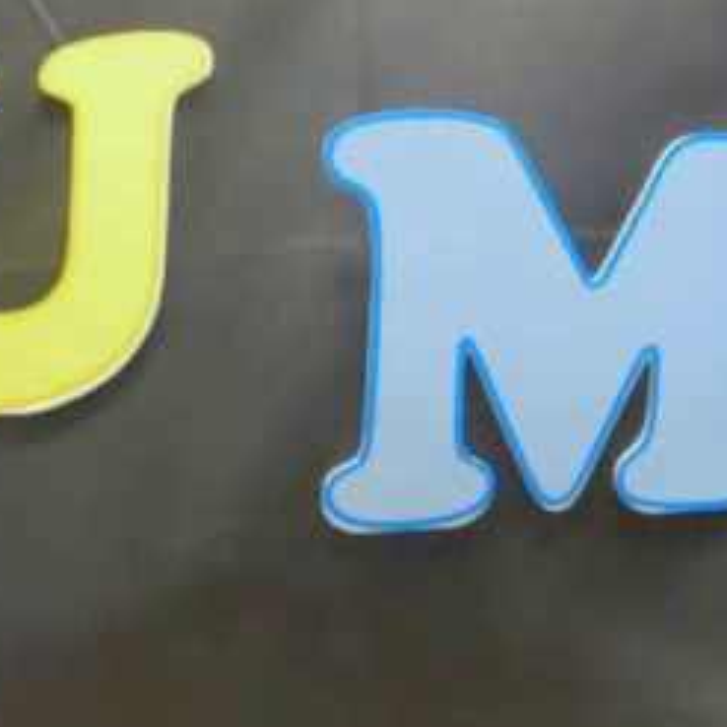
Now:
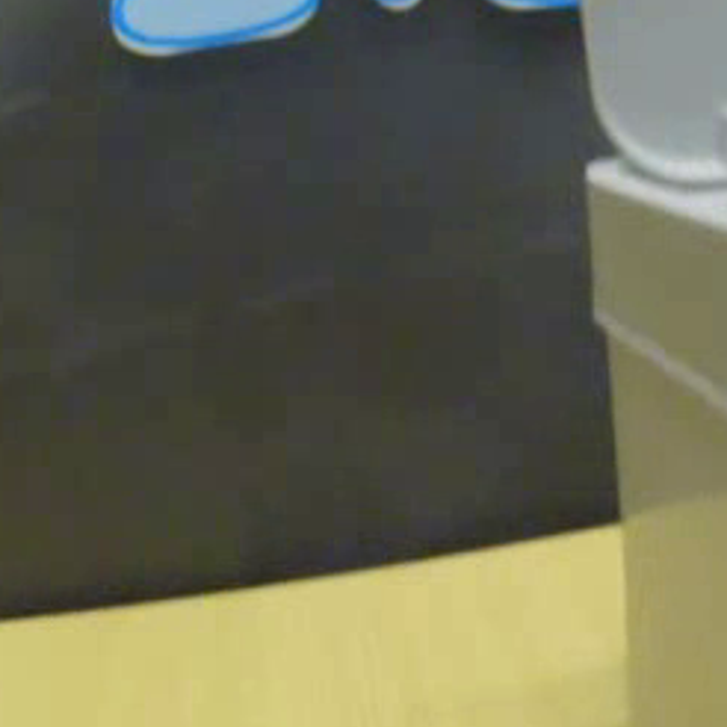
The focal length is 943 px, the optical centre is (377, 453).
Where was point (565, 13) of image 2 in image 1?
[690, 516]
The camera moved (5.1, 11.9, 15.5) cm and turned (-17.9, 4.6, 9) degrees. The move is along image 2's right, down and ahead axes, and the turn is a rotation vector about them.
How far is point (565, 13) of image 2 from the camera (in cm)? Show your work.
Same point in image 1: (690, 516)
Lens distortion: too large to triangulate
Depth ≈ 52.1 cm
